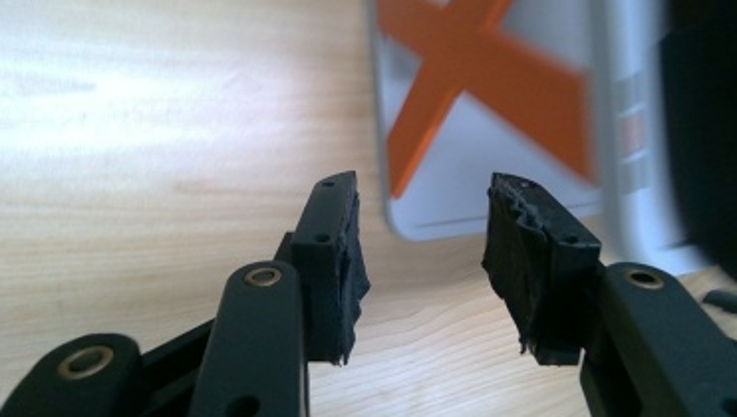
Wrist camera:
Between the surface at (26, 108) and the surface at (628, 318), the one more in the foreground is the surface at (628, 318).
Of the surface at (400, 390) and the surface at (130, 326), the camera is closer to the surface at (130, 326).
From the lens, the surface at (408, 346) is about 29.4 centimetres away.
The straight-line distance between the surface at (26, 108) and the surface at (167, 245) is 9.0 centimetres.
